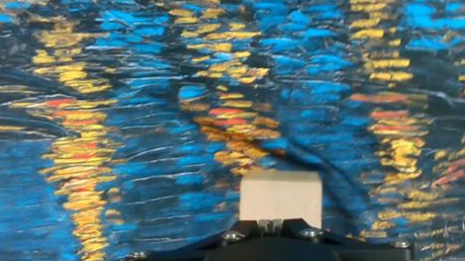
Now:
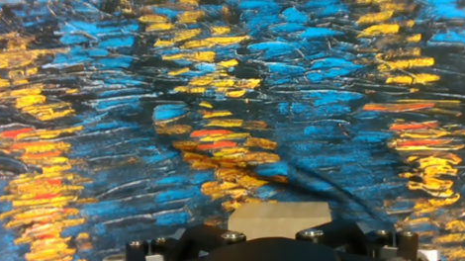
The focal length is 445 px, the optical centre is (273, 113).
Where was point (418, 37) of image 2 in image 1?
[398, 41]
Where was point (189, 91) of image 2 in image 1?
[209, 75]
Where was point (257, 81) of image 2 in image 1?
[266, 70]
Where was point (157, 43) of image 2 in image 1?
[184, 33]
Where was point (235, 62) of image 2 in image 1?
[248, 54]
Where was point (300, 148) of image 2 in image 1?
[297, 128]
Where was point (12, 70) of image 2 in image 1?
[58, 49]
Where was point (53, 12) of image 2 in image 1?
[96, 1]
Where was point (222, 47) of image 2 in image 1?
[237, 41]
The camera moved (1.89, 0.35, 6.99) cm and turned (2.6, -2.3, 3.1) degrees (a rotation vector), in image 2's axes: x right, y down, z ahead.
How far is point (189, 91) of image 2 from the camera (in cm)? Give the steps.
In image 1: (209, 75)
Lens distortion: small
With the camera's turn undone = (209, 75) rotated by (-2.6, 2.3, -3.1) degrees = (226, 98)
Shift in x = 226 - 189 = 37 px
Pixels from centre = 226 - 273 = -47 px
Depth = (focal length * move right - pixels from centre * move ahead) / shift = (445 * 1.89 - (-47) * 6.99) / 37 = (841.05 - (-328.53)) / 37 = 1169.58 / 37 = 31.6 cm
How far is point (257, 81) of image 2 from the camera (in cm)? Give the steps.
In image 1: (266, 70)
Lens distortion: small
With the camera's turn undone = (266, 70) rotated by (-2.6, 2.3, -3.1) degrees = (282, 90)
Shift in x = 282 - 257 = 25 px
Pixels from centre = 282 - 273 = 9 px
Depth = (focal length * move right - pixels from centre * move ahead) / shift = (445 * 1.89 - 9 * 6.99) / 25 = (841.05 - 62.91) / 25 = 778.14 / 25 = 31.1 cm
